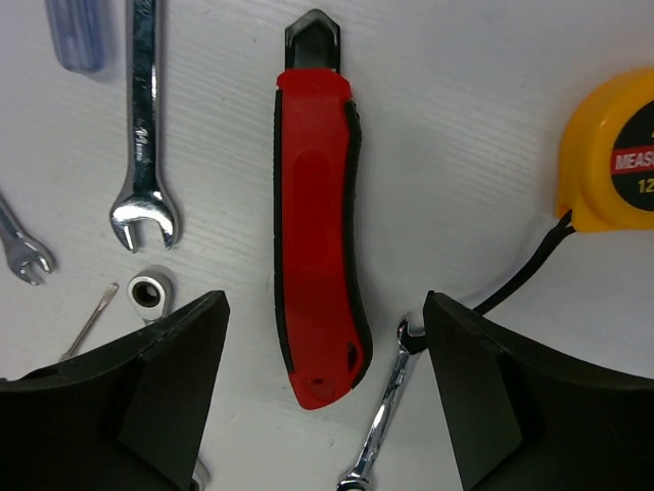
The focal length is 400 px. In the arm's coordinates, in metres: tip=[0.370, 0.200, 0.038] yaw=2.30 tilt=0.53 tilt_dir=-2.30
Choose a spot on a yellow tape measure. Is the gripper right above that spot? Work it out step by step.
Yellow tape measure: at (619, 164)
Where the gripper would land: (325, 288)
Error right in the image ≈ 0.100 m
Error up in the image ≈ 0.049 m
Image right, in the arm's axes = (cos(yaw), sin(yaw)) = (cos(2.30), sin(2.30)) = (-0.666, 0.746)
Image up, in the arm's axes = (-sin(yaw), cos(yaw)) = (-0.746, -0.666)
Move = error right × image right + error up × image up = 0.100 × (-0.666, 0.746) + 0.049 × (-0.746, -0.666) = (-0.103, 0.042) m
New position = tip + move = (0.370, 0.200) + (-0.103, 0.042) = (0.267, 0.242) m
Length of the move = √((-0.103)² + 0.042²) = 0.111 m
Lined up (within 0.02 m)? 0.111 ≥ 0.02, so no
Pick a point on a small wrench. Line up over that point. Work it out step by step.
Small wrench: at (383, 408)
Where the gripper would land: (325, 288)
Error right in the image ≈ 0.027 m
Error up in the image ≈ -0.075 m
Image right, in the arm's axes = (cos(yaw), sin(yaw)) = (cos(2.30), sin(2.30)) = (-0.666, 0.746)
Image up, in the arm's axes = (-sin(yaw), cos(yaw)) = (-0.746, -0.666)
Move = error right × image right + error up × image up = 0.027 × (-0.666, 0.746) + (-0.075) × (-0.746, -0.666) = (0.038, 0.070) m
New position = tip + move = (0.370, 0.200) + (0.038, 0.070) = (0.408, 0.270) m
Length of the move = √(0.038² + 0.070²) = 0.080 m
Lined up before moving (within 0.02 m)? 0.080 ≥ 0.02, so no
